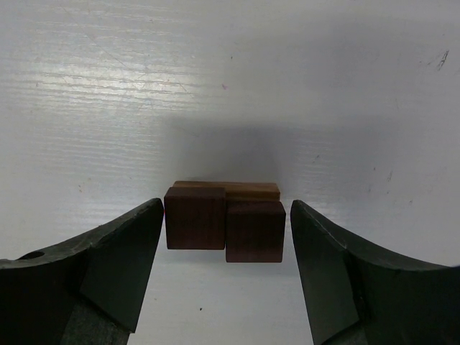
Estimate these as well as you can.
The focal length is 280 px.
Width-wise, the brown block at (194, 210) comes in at 3 cm.
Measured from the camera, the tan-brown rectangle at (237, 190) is 15 cm away.
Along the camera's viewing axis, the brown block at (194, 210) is 14 cm out.
